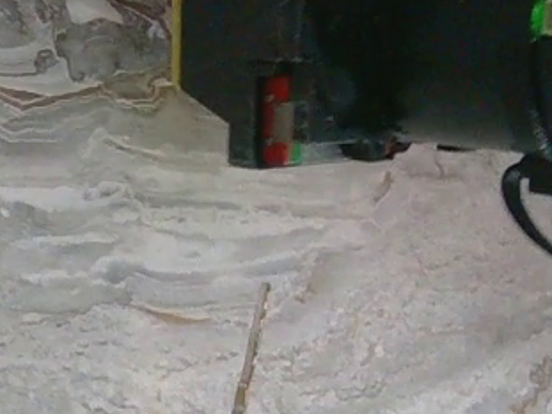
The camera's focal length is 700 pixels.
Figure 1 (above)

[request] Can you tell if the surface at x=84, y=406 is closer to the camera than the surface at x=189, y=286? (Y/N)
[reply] Y
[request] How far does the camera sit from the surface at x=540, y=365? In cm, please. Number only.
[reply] 34.5
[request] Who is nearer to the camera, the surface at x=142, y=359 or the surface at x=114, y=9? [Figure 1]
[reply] surface at x=142, y=359
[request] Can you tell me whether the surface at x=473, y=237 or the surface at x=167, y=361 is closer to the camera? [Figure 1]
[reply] surface at x=167, y=361
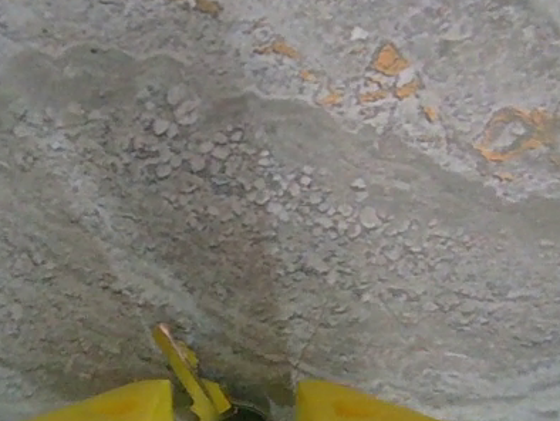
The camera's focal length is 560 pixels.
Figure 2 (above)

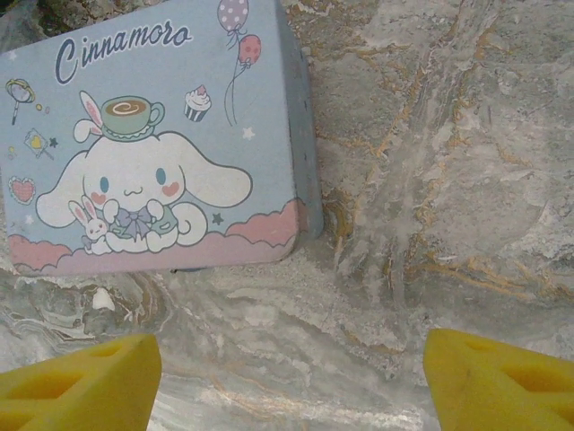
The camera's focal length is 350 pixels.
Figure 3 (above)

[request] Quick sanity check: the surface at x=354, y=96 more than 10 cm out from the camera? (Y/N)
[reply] Y
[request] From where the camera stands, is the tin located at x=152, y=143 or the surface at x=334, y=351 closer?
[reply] tin located at x=152, y=143
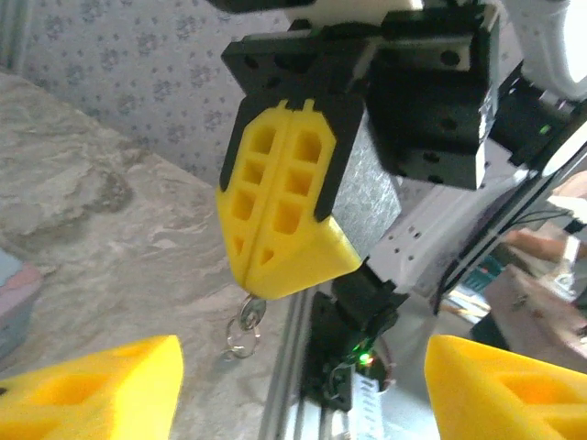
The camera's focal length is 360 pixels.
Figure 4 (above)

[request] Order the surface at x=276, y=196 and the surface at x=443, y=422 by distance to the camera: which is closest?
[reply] surface at x=443, y=422
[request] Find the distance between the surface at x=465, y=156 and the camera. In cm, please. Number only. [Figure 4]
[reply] 11.8
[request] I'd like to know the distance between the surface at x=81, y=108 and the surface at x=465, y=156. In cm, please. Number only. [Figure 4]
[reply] 83.2
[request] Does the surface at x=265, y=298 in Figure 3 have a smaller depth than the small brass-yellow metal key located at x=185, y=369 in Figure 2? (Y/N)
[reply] N
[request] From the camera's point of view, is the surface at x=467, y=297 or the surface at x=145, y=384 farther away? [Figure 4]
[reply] surface at x=467, y=297
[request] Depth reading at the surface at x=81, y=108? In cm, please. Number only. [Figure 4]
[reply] 74.8
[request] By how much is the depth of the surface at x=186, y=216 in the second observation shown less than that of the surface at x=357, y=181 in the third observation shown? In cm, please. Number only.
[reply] 12.9
